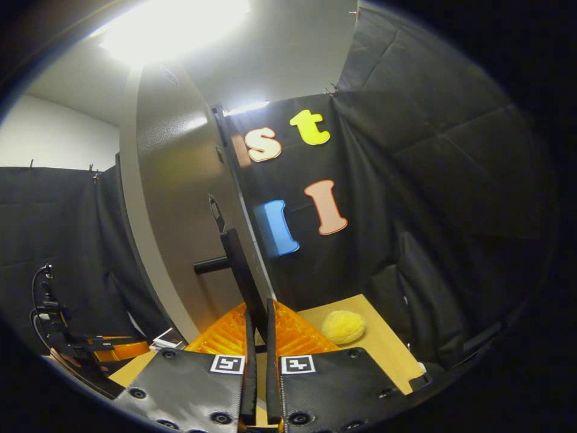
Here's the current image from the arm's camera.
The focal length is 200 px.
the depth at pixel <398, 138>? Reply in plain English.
It's about 55.9 centimeters away.
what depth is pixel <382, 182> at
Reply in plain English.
Estimated at 77.0 centimeters.
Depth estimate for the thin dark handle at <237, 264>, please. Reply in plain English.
Its depth is about 10.8 centimeters.
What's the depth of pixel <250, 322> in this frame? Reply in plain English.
Pixel <250, 322> sits about 10.0 centimeters away.
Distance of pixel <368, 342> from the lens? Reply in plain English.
About 42.8 centimeters.
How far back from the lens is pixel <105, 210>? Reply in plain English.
Somewhere near 77.7 centimeters.
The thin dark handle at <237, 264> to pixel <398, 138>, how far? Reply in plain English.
approx 71.9 centimeters
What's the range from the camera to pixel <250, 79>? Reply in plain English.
Around 96.7 centimeters.
